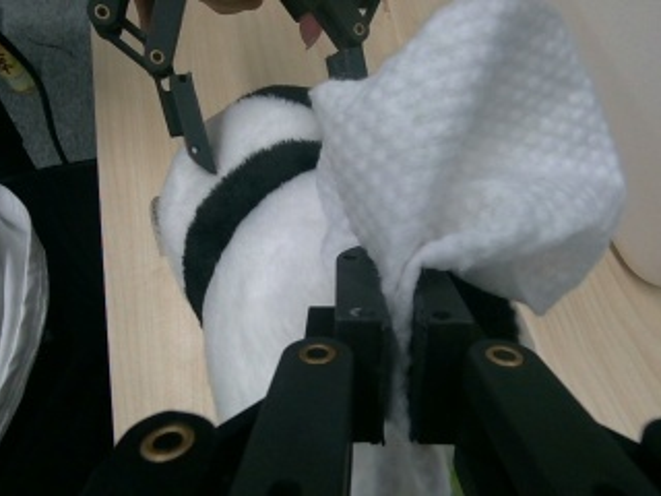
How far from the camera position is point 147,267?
313mm

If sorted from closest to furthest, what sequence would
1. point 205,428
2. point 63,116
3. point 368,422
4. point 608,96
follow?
1. point 205,428
2. point 368,422
3. point 608,96
4. point 63,116

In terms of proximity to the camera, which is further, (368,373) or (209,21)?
(209,21)

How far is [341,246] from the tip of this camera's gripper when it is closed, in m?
0.010

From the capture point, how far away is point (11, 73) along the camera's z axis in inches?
44.12

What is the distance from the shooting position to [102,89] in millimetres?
369

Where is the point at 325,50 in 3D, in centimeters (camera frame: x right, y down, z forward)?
(-0.4, -17.3, 39.3)

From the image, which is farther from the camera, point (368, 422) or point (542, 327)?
point (542, 327)

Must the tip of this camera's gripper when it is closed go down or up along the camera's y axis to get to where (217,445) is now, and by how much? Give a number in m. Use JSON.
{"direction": "down", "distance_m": 0.018}

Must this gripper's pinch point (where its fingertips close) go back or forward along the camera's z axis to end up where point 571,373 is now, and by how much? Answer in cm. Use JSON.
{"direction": "forward", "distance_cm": 17.9}

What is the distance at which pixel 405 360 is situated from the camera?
0.282 ft

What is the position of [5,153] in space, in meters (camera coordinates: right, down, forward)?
(-0.400, -0.116, 0.555)

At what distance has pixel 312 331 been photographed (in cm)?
8.5

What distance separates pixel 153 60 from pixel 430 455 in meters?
0.169

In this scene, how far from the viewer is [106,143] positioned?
35.0 centimetres

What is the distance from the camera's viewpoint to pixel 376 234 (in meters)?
0.094

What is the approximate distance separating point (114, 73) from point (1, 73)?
1.016m

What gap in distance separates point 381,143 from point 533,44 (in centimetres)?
3.6

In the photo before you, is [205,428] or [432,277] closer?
[205,428]

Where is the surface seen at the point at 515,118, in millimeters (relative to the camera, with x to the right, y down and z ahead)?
(38, -27, 92)

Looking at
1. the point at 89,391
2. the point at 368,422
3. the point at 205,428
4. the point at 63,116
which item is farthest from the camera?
the point at 63,116

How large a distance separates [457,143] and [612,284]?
292 millimetres

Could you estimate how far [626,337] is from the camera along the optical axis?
0.301 meters

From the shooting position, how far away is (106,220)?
1.068ft

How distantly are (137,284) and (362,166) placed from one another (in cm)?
26.0

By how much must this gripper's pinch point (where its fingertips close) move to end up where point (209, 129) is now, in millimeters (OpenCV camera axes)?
(-68, -63, 101)

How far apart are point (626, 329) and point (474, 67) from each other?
0.970ft
